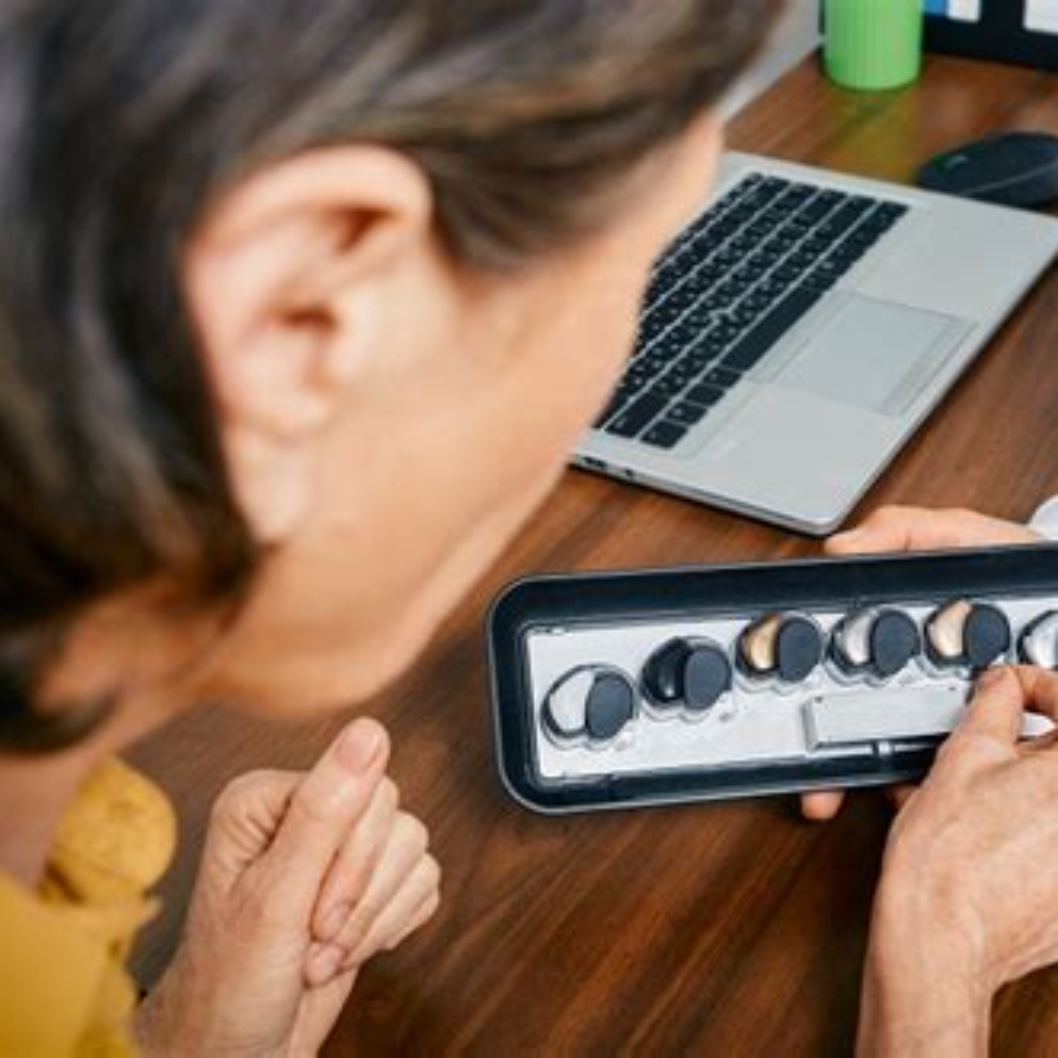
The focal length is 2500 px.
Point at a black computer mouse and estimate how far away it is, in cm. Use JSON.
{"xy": [1005, 171], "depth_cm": 136.5}
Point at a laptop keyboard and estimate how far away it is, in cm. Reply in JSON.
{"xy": [736, 295], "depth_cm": 126.1}
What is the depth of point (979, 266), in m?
1.288
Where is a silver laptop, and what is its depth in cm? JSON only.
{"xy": [807, 340], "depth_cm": 123.2}
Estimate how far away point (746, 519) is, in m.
1.140
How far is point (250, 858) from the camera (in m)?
0.961
